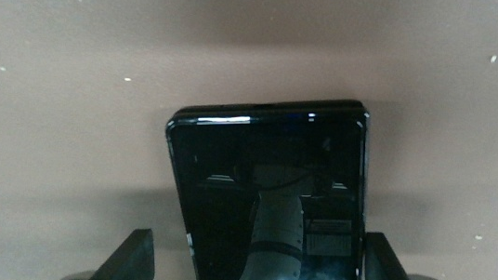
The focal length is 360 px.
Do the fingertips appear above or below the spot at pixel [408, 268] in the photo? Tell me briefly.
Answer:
In the photo, the fingertips are above the spot at pixel [408, 268].
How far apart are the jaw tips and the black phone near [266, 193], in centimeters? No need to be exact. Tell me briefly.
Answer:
The separation between the fingertips and the black phone near [266, 193] measures 4 cm.
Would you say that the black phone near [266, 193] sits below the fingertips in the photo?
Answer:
No.
